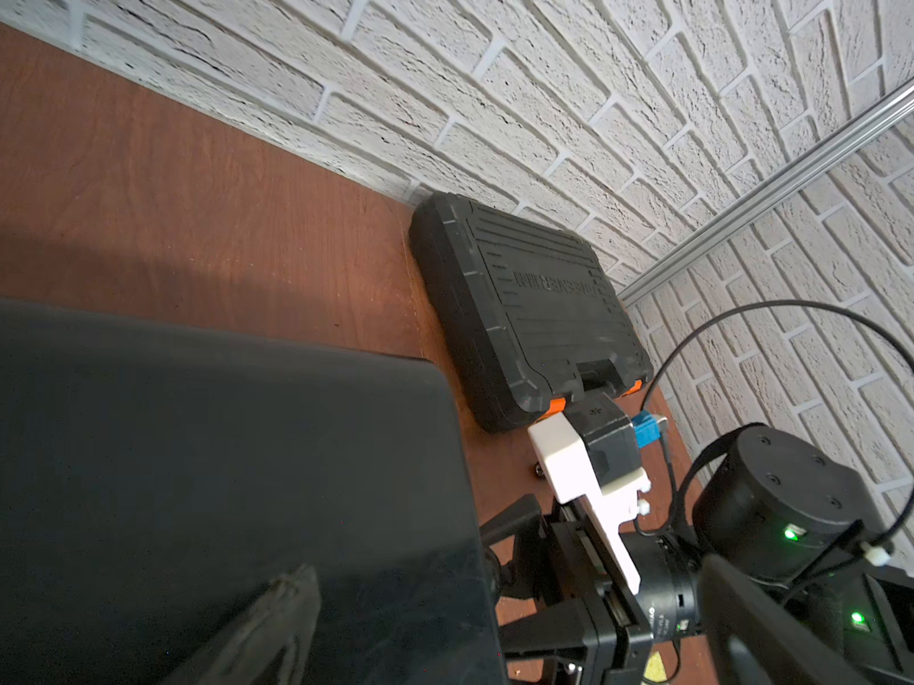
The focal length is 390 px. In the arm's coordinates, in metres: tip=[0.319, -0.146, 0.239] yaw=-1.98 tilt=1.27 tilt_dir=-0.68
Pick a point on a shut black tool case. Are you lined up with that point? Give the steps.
Shut black tool case: pixel (530, 307)
Where the gripper would land if it went straight down: (412, 602)
Gap right in the image ≈ 0.152 m
Gap up in the image ≈ 0.308 m
Image right, in the arm's axes = (cos(yaw), sin(yaw)) = (cos(-1.98), sin(-1.98)) = (-0.398, -0.917)
Image up, in the arm's axes = (-sin(yaw), cos(yaw)) = (0.917, -0.398)
Move = gap right × image right + gap up × image up = 0.152 × (-0.398, -0.917) + 0.308 × (0.917, -0.398) = (0.222, -0.262) m
Target = tip + move = (0.319, -0.146) + (0.222, -0.262) = (0.541, -0.408) m
Distance to move = √(0.222² + (-0.262)²) = 0.343 m
Lined up (within 0.02 m)? 0.343 ≥ 0.02, so no
